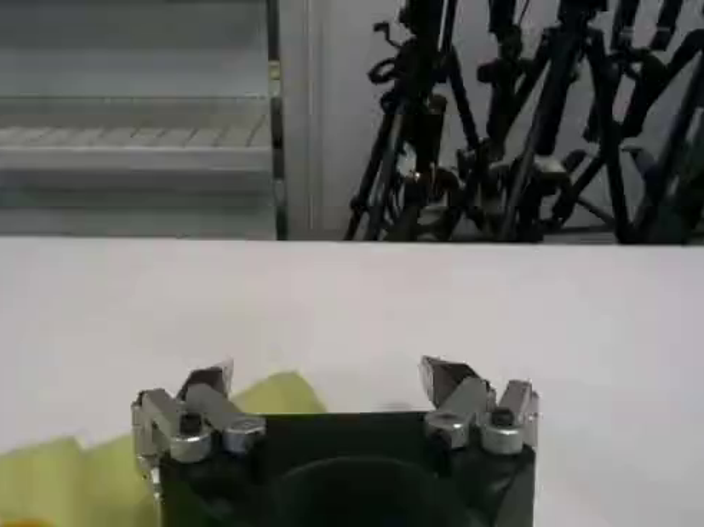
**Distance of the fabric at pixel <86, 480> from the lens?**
Approximately 0.194 metres.

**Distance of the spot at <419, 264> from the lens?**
Approximately 0.368 metres.

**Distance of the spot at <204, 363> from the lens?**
Approximately 0.265 metres.

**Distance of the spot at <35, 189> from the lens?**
Approximately 1.170 metres.

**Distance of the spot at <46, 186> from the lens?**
Approximately 1.166 metres.

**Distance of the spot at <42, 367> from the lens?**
Approximately 0.257 metres.

